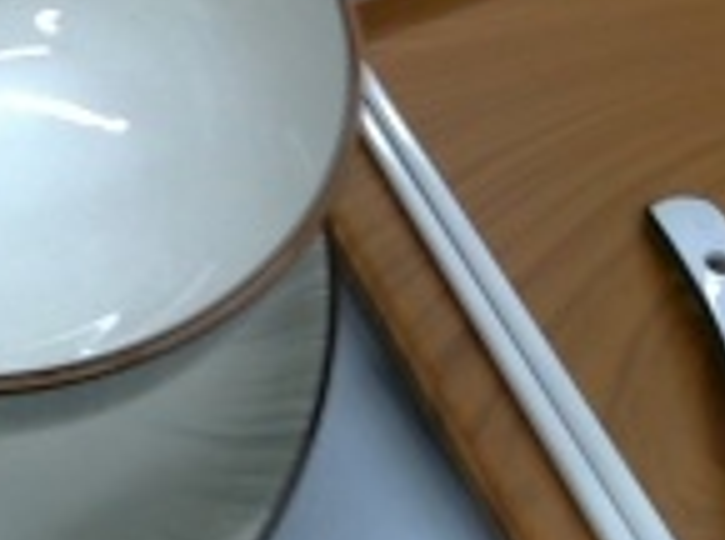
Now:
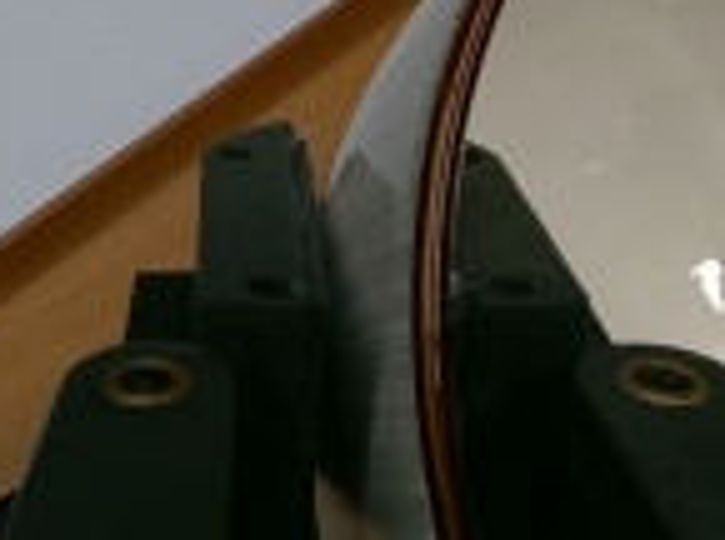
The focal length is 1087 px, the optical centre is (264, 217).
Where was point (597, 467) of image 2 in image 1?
on the gripper
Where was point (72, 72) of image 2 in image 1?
out of view
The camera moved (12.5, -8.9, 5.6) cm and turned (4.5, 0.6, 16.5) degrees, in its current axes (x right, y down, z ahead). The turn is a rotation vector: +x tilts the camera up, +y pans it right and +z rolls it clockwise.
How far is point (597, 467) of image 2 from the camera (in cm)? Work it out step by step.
Match in image 1: it moves with the camera, so can't triangulate
Estimated depth ≈ 7.0 cm
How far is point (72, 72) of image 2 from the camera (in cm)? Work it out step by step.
Match in image 1: out of view, so can't triangulate
Estimated depth ≈ 26.5 cm
